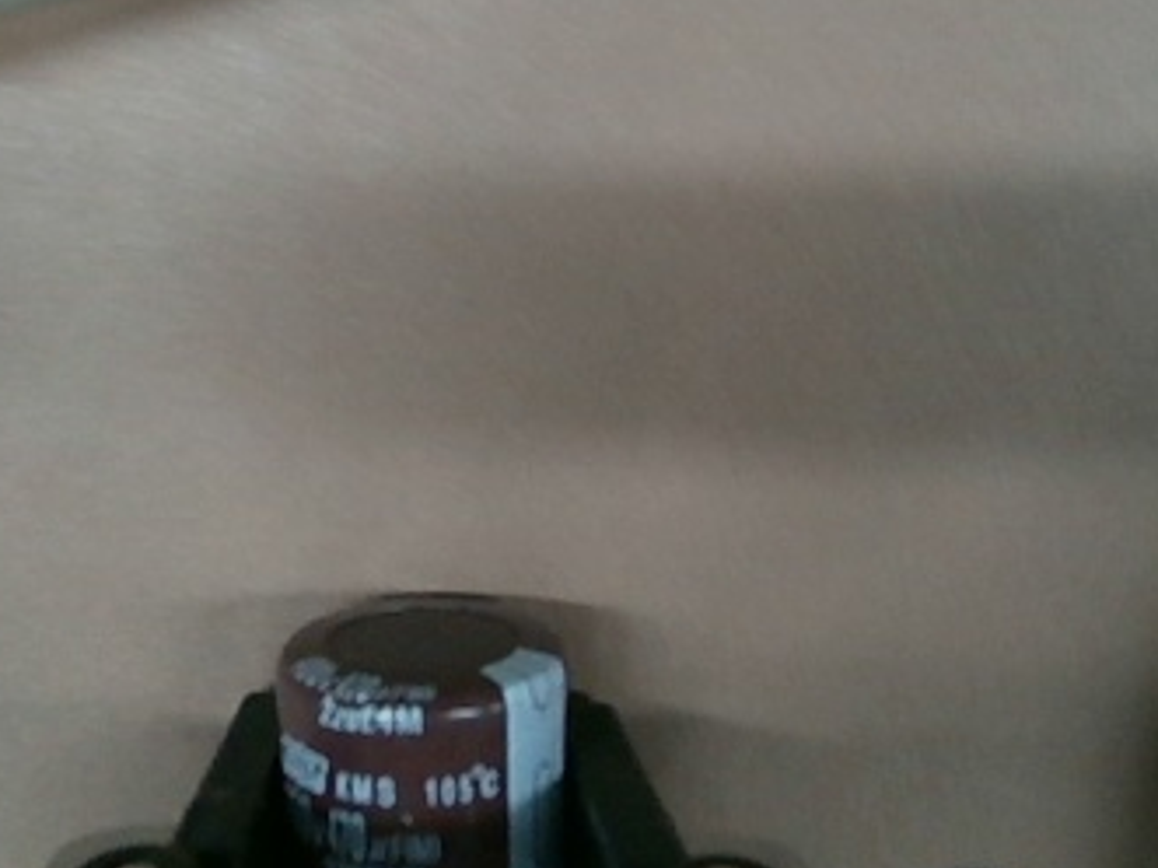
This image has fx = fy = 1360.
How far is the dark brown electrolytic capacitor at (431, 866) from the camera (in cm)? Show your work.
Actual size ≈ 2.5 cm
Opposite edges: (302, 866), (561, 866)
Size in pixels = 561 - 302 = 259 px
Distance from the camera = focal length · actual size / size in pixels = 1360 · 2.5 / 259 = 13.1 cm
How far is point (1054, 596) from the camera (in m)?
0.15
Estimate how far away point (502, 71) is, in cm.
15.0
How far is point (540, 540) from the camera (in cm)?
15.5
